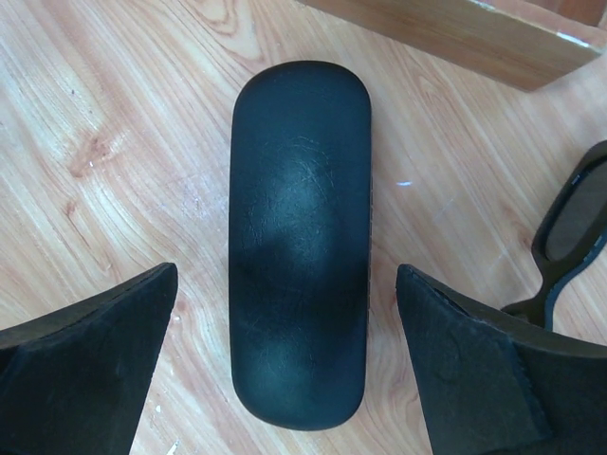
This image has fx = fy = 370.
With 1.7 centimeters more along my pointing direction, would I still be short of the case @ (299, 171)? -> Yes
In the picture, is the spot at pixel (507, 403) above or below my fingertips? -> Below
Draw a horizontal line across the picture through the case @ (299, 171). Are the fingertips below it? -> Yes
